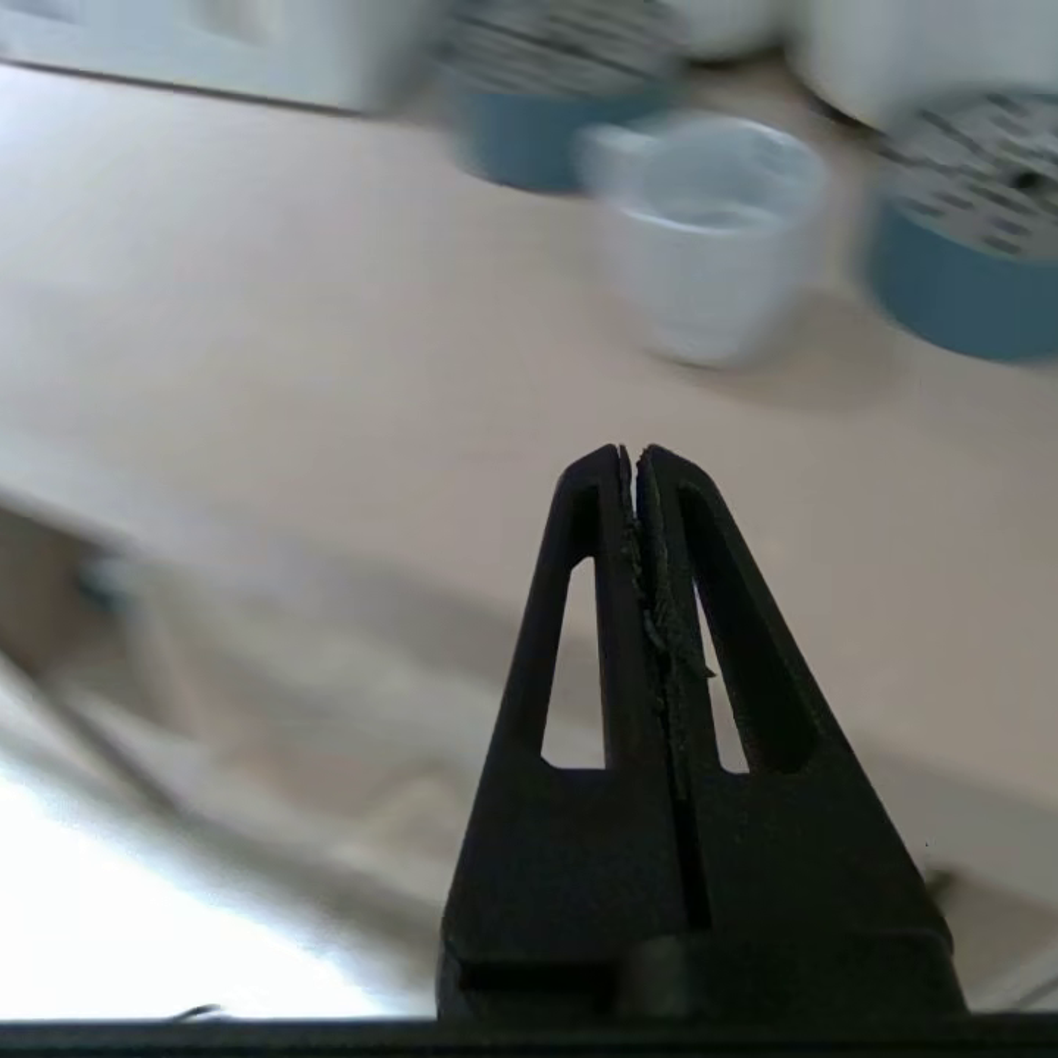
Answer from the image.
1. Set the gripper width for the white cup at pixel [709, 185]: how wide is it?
~80mm
